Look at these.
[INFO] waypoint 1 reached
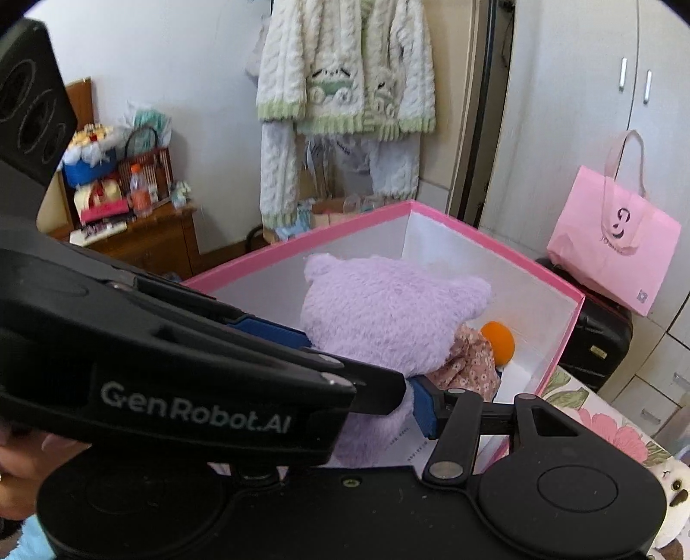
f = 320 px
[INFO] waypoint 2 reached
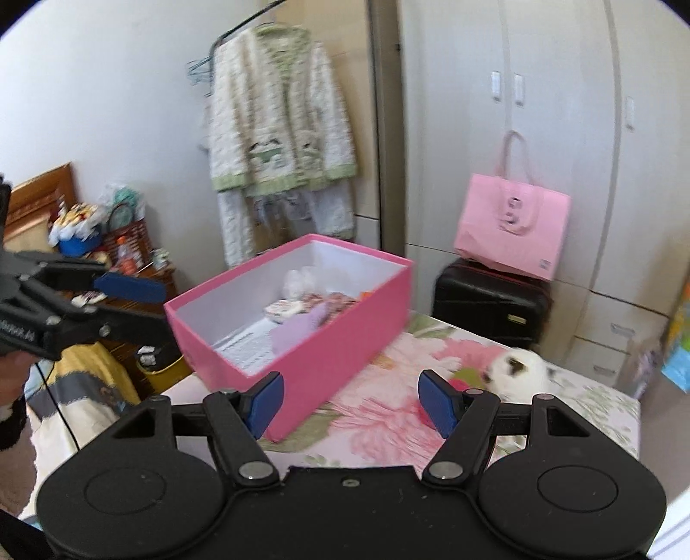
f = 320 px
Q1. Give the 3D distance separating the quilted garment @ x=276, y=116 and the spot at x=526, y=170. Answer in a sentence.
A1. The spot at x=526, y=170 lies at a distance from the quilted garment @ x=276, y=116 of about 0.825 metres.

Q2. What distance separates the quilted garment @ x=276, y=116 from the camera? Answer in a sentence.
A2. The range from the camera to the quilted garment @ x=276, y=116 is 0.935 metres.

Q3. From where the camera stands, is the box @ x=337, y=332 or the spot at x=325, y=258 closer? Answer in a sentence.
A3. Of the spot at x=325, y=258 and the box @ x=337, y=332, the one nearer the lens is the box @ x=337, y=332.

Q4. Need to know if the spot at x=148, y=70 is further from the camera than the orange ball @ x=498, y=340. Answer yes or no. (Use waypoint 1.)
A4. yes

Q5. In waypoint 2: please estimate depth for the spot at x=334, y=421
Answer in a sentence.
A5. The camera sees the spot at x=334, y=421 at a depth of 0.354 metres.

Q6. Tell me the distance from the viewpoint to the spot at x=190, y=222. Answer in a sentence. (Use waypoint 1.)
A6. The distance between the lens and the spot at x=190, y=222 is 0.958 metres.

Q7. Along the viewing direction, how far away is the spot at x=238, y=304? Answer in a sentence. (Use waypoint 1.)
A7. From the lens, the spot at x=238, y=304 is about 0.235 metres away.

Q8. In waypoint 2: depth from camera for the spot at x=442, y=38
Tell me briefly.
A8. The spot at x=442, y=38 sits 0.723 metres from the camera.

